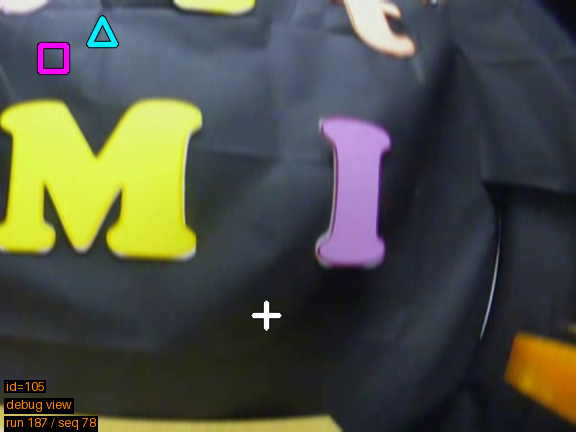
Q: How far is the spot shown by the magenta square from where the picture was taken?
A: about 43.1 centimeters
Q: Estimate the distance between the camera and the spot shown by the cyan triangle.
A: about 46.5 centimeters
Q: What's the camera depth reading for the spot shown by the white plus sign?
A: about 52.6 centimeters
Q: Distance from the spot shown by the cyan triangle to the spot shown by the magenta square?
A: about 9.4 centimeters
